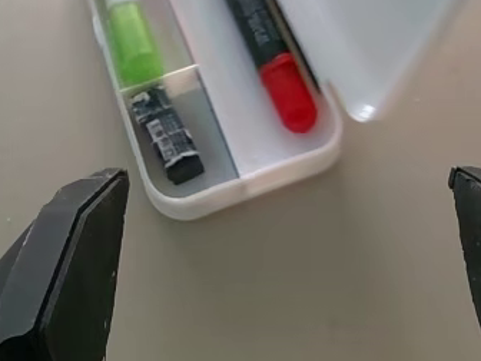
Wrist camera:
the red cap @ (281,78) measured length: 3 centimetres
